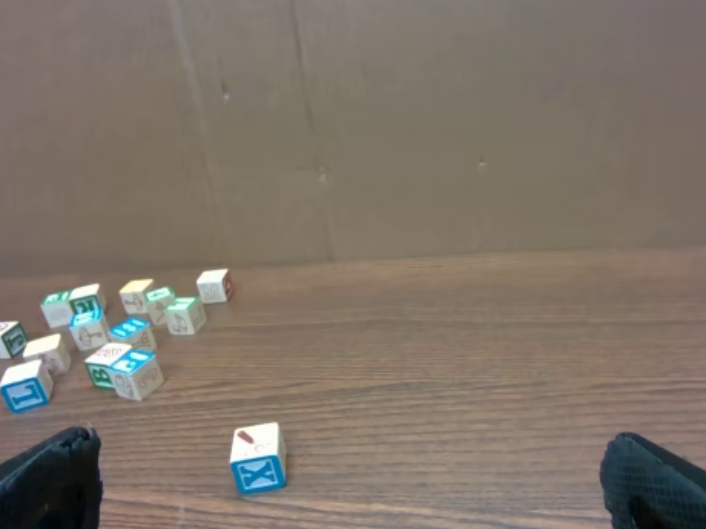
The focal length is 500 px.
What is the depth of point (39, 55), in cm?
61.4
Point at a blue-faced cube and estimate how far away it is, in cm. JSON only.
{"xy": [26, 381], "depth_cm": 43.1}
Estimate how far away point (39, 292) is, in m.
0.692
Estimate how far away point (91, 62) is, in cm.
60.1
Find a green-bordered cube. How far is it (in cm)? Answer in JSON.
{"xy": [183, 313], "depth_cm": 51.6}
